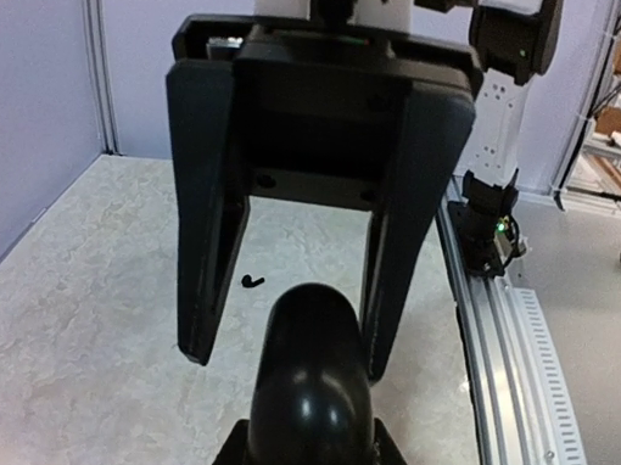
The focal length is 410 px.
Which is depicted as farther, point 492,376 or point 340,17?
point 492,376

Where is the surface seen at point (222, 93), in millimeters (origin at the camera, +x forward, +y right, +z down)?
(103, -23, -37)

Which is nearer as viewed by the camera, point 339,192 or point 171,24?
point 339,192

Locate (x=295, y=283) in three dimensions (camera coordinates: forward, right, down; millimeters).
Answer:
(572, -21, 70)

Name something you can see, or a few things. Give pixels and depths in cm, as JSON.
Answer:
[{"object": "shiny black egg-shaped charging case", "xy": [311, 364], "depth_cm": 7.6}]

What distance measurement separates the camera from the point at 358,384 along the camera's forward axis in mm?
78

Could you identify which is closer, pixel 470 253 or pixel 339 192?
pixel 339 192

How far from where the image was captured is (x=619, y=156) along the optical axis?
107.6 centimetres

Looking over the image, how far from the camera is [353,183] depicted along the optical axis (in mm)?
148

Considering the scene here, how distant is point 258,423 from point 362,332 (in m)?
0.04

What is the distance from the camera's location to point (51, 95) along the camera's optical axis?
64.2cm

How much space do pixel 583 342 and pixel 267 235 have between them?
515 mm

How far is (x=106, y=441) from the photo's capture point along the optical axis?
36.0 centimetres

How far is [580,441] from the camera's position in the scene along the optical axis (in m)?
0.38

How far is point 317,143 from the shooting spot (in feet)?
0.47

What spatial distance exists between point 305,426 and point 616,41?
2.914ft

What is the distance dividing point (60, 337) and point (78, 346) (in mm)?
32

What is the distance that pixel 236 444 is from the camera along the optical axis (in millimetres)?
71
